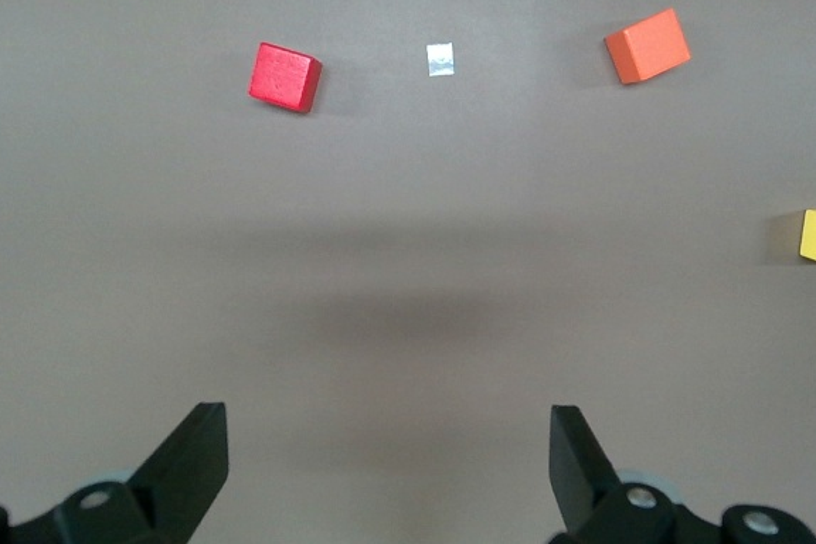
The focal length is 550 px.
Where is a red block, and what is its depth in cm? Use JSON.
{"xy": [286, 75], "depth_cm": 48.7}
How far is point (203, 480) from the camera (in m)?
0.135
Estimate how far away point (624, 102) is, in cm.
54.4
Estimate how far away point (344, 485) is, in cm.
59.9
